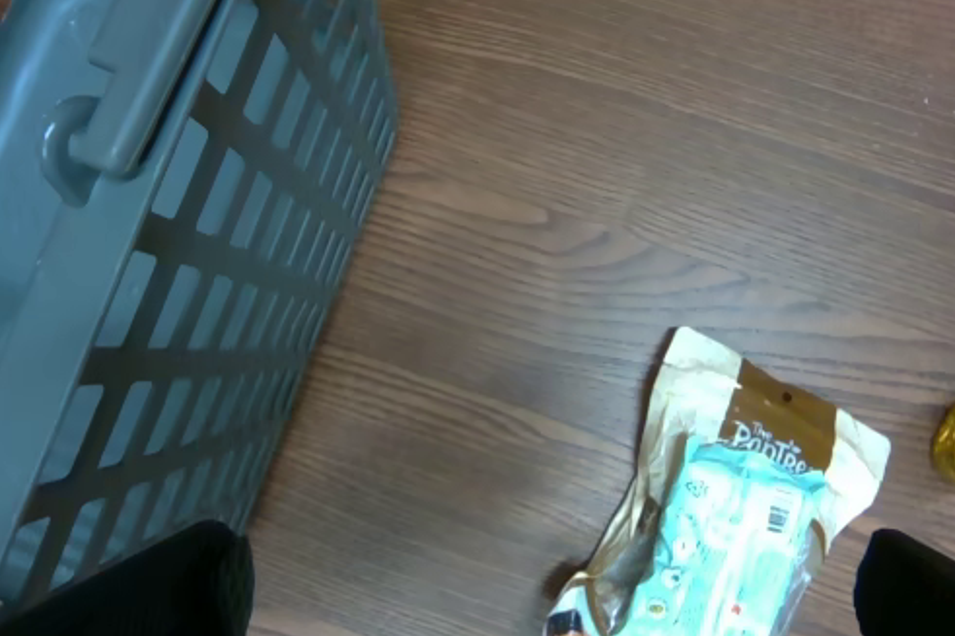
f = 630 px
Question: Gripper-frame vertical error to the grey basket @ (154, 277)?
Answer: 1.2cm up.

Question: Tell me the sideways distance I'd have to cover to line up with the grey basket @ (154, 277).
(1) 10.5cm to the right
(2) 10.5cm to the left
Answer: 2

